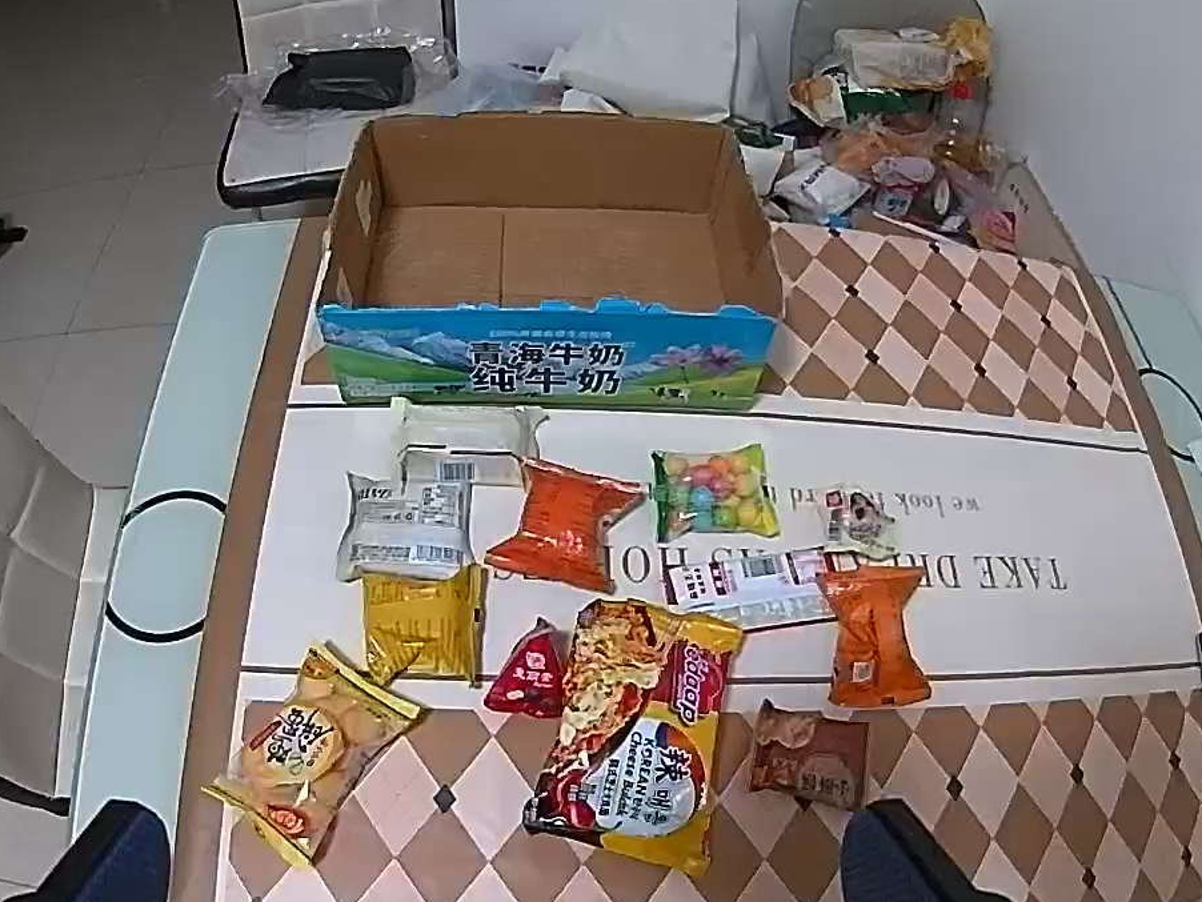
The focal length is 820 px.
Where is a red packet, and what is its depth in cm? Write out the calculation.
Location: (531, 685)
Endpoints: (522, 712), (532, 629)
Apparent span = √((532 − 522)² + (712 − 629)²) = 84 px
Real span ≈ 5.4 cm
Distance = focal length × real span ÷ apparent span = 820 × 5.4 ÷ 84 = 52.7 cm
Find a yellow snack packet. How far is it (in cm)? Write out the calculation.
Location: (419, 625)
Endpoints: (363, 624), (481, 622)
Apparent span = √((481 − 363)² + (624 − 622)²) = 118 px
Real span ≈ 7.9 cm
Distance = focal length × real span ÷ apparent span = 820 × 7.9 ÷ 118 = 54.9 cm
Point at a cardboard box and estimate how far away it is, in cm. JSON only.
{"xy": [575, 259], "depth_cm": 70.8}
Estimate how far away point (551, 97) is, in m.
1.150
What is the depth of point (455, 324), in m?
0.551
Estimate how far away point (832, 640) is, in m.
0.552
